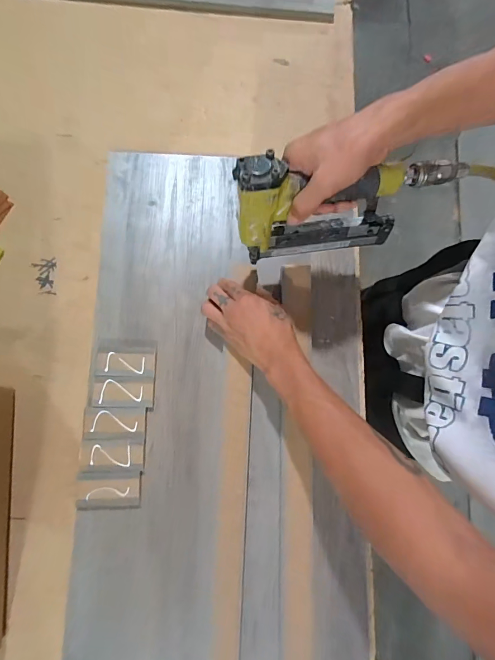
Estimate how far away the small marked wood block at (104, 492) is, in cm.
44.4
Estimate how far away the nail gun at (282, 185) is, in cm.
39.7
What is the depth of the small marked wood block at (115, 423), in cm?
45.9
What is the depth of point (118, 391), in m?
0.464
